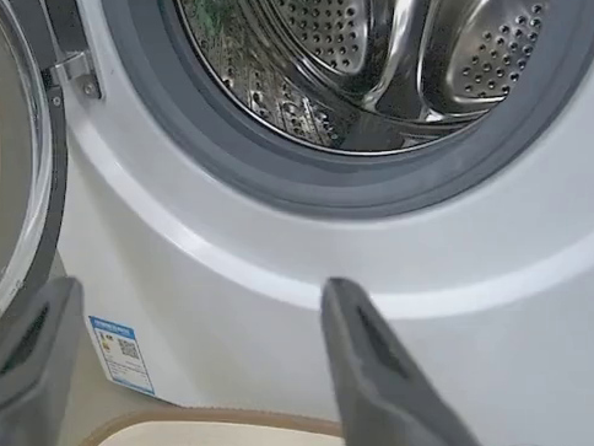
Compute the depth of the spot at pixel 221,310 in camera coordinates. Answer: around 566 millimeters
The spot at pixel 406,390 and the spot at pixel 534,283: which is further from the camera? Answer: the spot at pixel 534,283
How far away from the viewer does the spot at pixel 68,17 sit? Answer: around 476 millimeters
